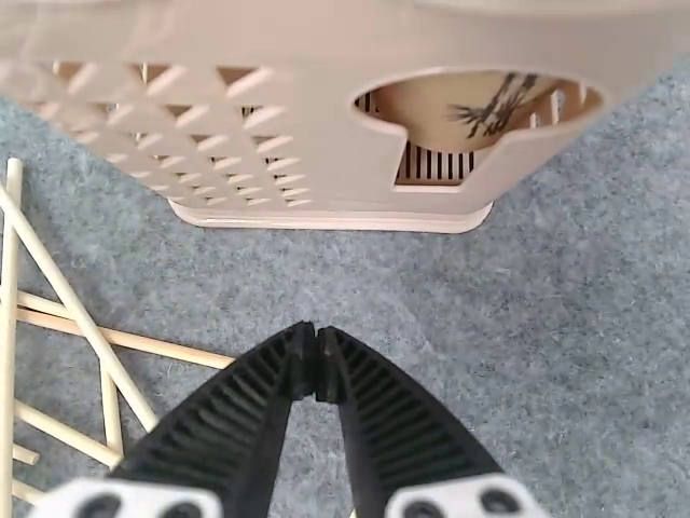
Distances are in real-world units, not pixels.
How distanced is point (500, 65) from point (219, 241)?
0.16m

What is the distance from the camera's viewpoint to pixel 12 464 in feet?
0.61

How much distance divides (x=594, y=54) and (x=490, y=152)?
0.05m

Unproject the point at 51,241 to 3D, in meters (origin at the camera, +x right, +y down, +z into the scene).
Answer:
(-0.134, -0.008, 0.214)

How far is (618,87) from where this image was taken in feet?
0.29

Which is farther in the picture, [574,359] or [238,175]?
[574,359]

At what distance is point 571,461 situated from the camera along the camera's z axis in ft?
0.66

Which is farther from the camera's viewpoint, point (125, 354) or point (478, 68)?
point (125, 354)

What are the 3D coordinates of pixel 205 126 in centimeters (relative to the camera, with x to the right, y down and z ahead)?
(-3.5, -3.1, 11.4)

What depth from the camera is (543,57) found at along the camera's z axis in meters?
0.08

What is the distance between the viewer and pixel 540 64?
81 mm

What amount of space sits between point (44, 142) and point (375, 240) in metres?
0.16

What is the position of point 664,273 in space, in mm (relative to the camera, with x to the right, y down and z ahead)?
(133, 6, 211)

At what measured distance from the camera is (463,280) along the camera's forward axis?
211 millimetres

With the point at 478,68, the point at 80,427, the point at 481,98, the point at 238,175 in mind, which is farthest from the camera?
the point at 80,427

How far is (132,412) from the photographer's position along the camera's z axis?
203 millimetres

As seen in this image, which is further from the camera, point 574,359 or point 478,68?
point 574,359

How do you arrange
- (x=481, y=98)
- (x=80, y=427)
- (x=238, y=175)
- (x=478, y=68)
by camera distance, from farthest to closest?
(x=80, y=427)
(x=238, y=175)
(x=481, y=98)
(x=478, y=68)

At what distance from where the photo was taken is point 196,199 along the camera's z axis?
18.1 cm

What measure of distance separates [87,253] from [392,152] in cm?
15.6

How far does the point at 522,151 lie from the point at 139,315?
168 millimetres

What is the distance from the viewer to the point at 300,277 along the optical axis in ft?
0.69

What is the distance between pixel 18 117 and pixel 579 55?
0.24 m
